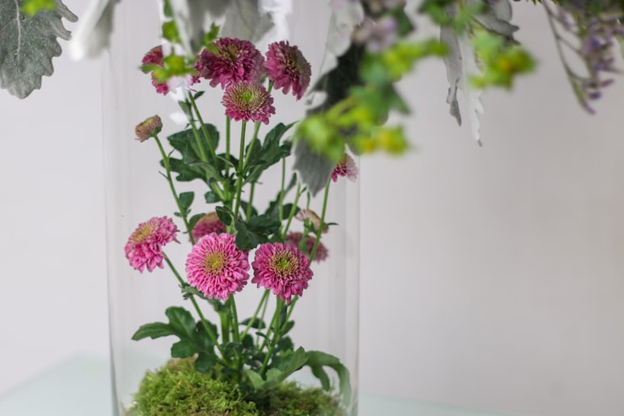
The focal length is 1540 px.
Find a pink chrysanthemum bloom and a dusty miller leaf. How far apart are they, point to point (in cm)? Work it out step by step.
Pink chrysanthemum bloom: at (230, 62), depth ≈ 90.0 cm
Dusty miller leaf: at (330, 96), depth ≈ 79.8 cm
Gap across the image ≈ 6.0 cm
Depth gap = 90.0 - 79.8 = 10.2 cm
Distance = sqrt(gap across the image^2 + depth gap^2) = sqrt(6.0^2 + 10.2^2) = 11.8 cm
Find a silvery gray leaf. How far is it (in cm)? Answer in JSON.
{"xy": [461, 76], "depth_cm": 88.1}
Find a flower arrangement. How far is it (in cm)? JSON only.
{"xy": [225, 274], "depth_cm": 91.8}
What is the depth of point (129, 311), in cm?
100.8
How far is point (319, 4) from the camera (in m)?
0.921
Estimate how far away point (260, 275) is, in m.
0.921
